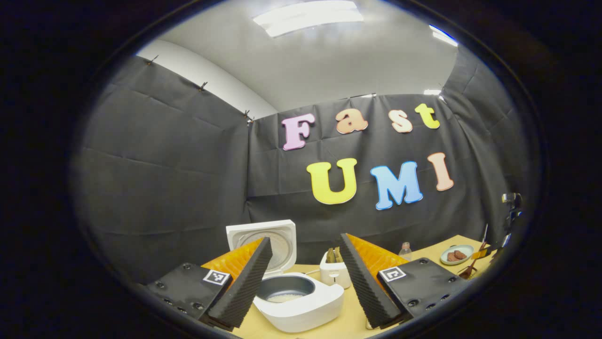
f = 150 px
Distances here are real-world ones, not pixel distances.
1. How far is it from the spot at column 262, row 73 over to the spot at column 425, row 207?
It's about 2.86 meters.
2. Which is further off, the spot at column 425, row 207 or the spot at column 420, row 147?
The spot at column 420, row 147, I'd say.
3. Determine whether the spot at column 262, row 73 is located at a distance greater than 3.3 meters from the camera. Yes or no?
no
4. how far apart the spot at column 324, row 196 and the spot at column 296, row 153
That's roughly 0.43 meters.
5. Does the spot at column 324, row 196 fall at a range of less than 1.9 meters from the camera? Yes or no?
yes
